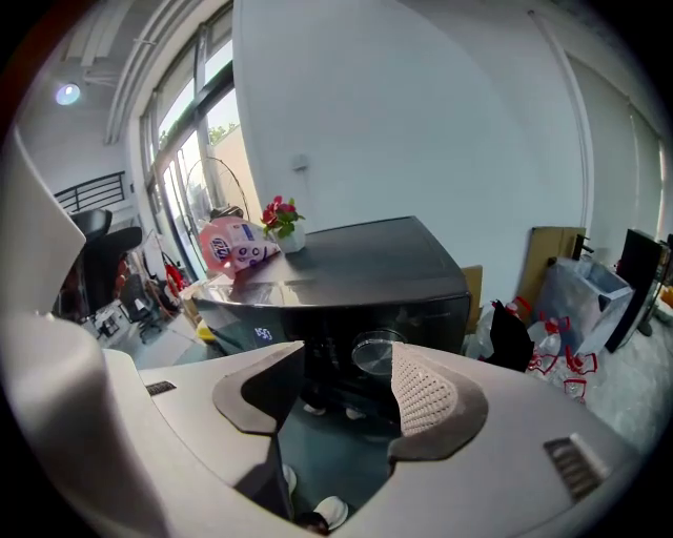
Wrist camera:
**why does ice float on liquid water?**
Ice is less dense than liquid water because its molecules lock into a more open crystal structure.

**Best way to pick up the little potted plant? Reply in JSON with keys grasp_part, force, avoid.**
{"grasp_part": "sides of the white pot", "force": "gentle", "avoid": "flowers and leaves"}

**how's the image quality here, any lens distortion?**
Strong fisheye distortion, slightly soft

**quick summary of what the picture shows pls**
A gripper faces a dark, boxy appliance with a potted plant and a pink package on top, in a bright room with tall windows and clutter on both sides.

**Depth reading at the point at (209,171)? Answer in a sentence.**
From the viewpoint of this photo, the point at (209,171) is 1.341 meters away.

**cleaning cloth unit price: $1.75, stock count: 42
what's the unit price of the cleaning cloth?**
The cleaning cloth costs $1.75 per unit.

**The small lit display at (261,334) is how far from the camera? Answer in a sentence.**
The depth of the small lit display at (261,334) is 0.229 meters.

